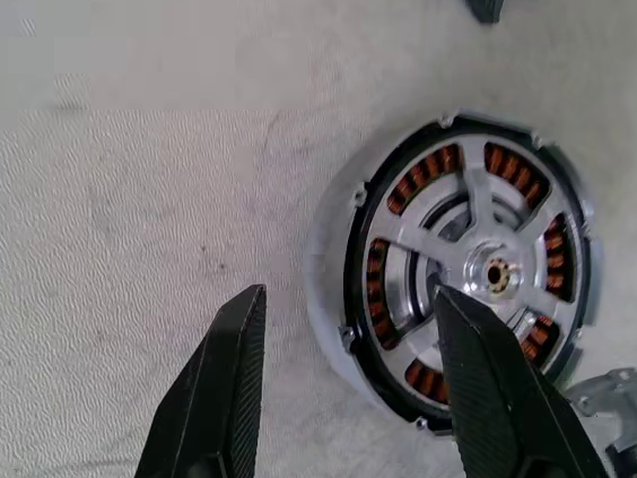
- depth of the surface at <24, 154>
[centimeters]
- 11.7 centimeters
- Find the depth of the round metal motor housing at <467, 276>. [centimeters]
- 14.0 centimeters
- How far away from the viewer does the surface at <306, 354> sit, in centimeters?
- 14.4 centimeters
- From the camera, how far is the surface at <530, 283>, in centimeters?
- 14.6 centimeters
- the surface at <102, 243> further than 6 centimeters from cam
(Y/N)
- Y
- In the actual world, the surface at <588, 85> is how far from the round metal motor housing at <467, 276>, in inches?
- 4.8 inches
